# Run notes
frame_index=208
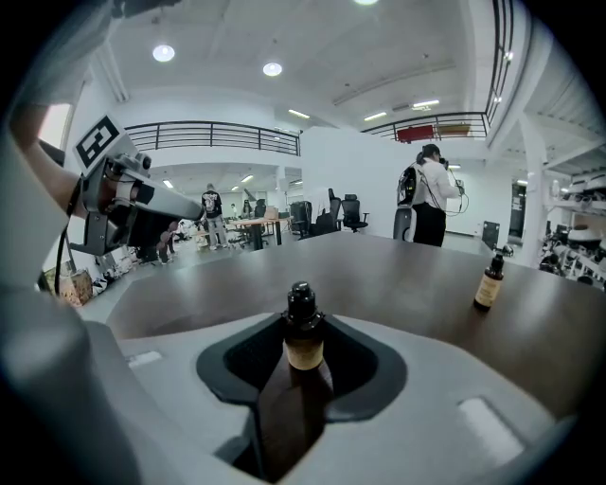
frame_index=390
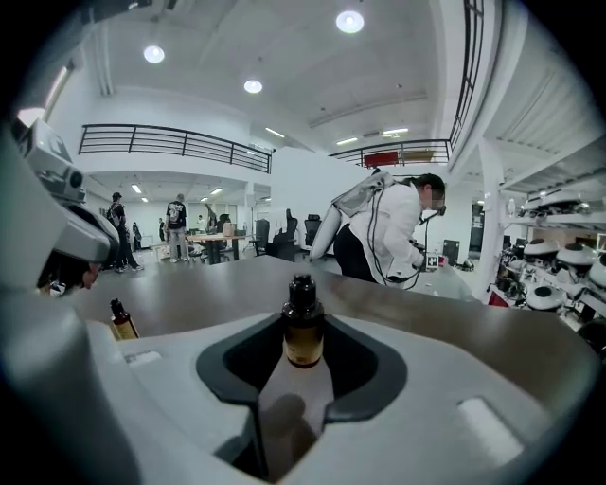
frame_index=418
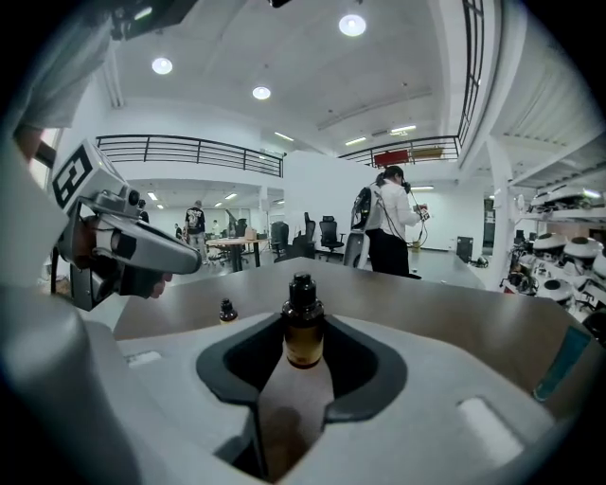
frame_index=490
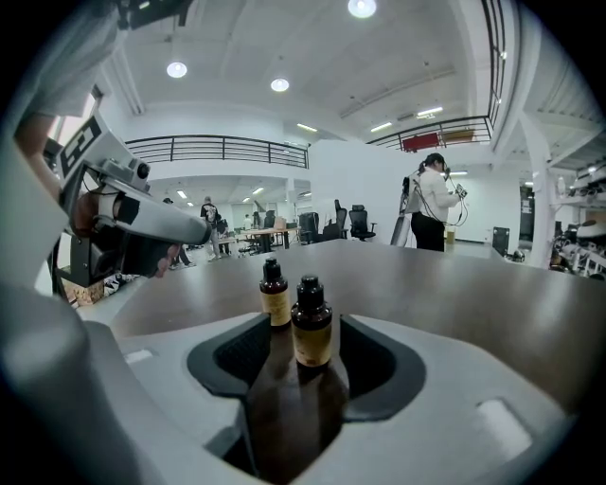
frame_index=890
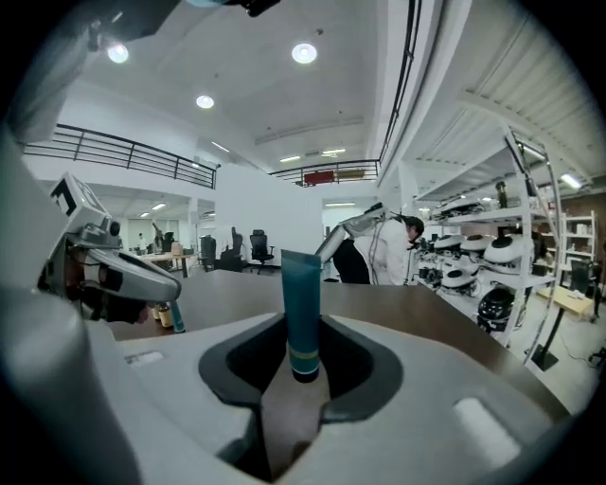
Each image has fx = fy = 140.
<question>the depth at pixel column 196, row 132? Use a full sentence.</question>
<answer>The range from the camera to pixel column 196, row 132 is 12.0 ft.</answer>
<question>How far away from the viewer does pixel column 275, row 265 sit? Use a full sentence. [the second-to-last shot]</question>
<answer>The picture puts pixel column 275, row 265 at a depth of 0.5 ft.</answer>
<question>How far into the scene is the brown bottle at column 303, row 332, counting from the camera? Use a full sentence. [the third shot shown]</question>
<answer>The camera depth at the brown bottle at column 303, row 332 is 0.3 ft.</answer>
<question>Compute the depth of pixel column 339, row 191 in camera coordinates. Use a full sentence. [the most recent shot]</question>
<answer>The camera sees pixel column 339, row 191 at a depth of 15.3 ft.</answer>
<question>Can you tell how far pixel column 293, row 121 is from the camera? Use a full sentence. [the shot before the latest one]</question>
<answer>Looking through the camera, pixel column 293, row 121 is about 15.2 ft away.</answer>
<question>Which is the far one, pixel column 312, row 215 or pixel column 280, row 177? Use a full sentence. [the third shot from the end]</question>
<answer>Of pixel column 312, row 215 and pixel column 280, row 177, the one sitting further away is pixel column 280, row 177.</answer>
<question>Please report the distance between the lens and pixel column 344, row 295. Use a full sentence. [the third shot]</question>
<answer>The camera is separated from pixel column 344, row 295 by 1.2 ft.</answer>
